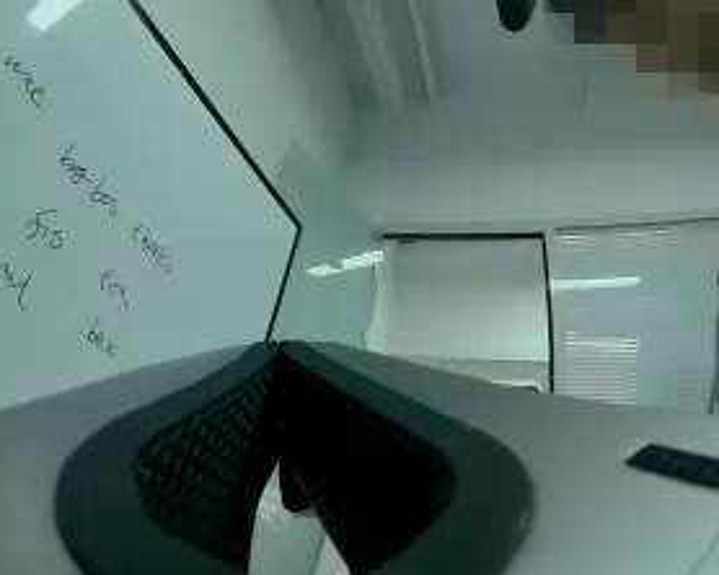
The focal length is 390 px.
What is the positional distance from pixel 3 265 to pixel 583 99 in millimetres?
3146

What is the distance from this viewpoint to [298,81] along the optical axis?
1.919 meters

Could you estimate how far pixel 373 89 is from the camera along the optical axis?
8.904ft

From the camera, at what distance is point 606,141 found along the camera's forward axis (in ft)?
7.623

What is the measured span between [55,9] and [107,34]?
0.097 metres

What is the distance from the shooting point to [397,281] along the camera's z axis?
2.354 meters

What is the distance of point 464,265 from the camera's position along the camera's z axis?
7.495ft

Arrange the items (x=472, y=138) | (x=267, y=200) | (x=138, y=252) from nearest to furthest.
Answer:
(x=138, y=252)
(x=267, y=200)
(x=472, y=138)

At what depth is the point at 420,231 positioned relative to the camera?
2342 millimetres

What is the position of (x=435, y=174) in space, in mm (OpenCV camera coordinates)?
(521, -718, 2542)

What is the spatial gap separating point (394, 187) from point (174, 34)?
71.41 inches

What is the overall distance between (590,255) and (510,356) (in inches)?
27.13

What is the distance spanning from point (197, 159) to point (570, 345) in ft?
6.408

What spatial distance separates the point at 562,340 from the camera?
6.436 feet

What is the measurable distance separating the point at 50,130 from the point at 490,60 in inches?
112.03

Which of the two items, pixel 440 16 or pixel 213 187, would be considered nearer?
pixel 213 187

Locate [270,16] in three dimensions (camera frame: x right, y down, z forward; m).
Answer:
(-0.400, -1.311, 1.562)

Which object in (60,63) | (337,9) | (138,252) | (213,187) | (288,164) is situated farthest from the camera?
(337,9)

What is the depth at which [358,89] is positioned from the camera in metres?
2.745

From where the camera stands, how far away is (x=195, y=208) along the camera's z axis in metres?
0.680

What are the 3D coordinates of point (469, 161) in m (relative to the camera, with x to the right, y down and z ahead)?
(0.749, -0.790, 2.514)

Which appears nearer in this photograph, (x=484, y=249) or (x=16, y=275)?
(x=16, y=275)

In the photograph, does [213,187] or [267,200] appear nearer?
[213,187]
